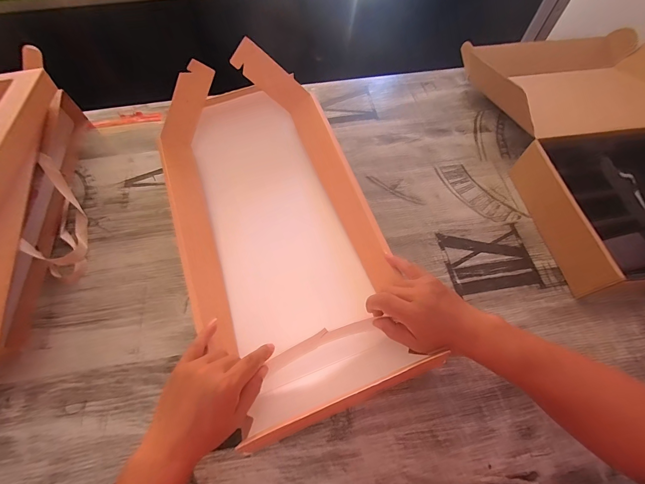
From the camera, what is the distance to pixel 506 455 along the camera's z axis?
38.2 centimetres

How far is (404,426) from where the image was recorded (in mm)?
396

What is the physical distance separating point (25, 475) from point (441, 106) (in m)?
0.913

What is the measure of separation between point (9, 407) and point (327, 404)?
1.422ft

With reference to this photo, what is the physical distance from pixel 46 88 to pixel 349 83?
58.5 centimetres

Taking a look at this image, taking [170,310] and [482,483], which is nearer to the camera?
[482,483]

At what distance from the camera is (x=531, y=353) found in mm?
336

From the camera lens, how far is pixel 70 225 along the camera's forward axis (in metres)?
0.544

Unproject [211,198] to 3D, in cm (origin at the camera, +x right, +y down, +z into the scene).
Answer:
(-20.3, -7.9, 55.5)

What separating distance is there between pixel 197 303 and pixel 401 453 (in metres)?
0.329

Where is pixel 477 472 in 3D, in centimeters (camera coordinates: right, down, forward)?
(19.1, 28.4, 37.4)

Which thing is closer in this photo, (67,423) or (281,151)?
(67,423)

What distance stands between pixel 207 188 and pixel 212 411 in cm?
38.8

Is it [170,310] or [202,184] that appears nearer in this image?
[170,310]

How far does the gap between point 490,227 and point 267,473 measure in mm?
502

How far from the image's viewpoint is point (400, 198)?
0.560 metres

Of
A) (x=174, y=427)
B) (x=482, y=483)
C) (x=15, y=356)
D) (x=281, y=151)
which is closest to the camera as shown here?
(x=174, y=427)

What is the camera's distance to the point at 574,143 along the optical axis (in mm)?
487

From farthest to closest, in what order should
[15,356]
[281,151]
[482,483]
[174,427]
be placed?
1. [281,151]
2. [15,356]
3. [482,483]
4. [174,427]

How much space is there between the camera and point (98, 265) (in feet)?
1.671

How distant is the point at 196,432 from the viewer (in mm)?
302

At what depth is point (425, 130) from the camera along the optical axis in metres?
0.646

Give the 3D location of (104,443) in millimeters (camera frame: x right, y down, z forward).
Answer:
(-282, 261, 394)
